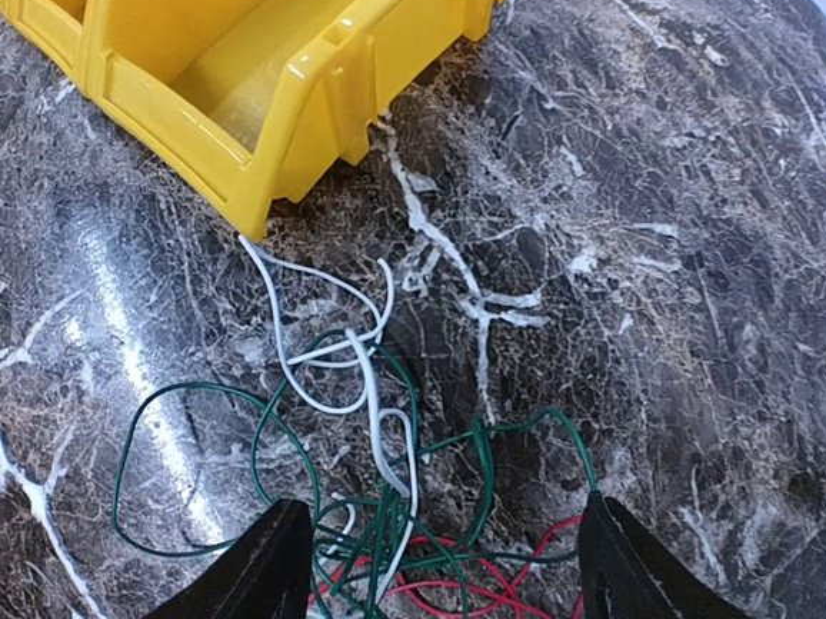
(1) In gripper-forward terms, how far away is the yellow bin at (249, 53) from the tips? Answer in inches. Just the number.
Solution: 6.9
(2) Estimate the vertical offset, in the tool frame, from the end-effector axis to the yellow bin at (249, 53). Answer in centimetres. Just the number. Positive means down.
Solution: -9.5
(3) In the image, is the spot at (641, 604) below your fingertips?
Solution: yes
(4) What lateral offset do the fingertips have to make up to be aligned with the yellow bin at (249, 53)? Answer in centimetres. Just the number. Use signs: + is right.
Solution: -9.6
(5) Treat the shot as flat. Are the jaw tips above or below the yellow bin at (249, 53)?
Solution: below
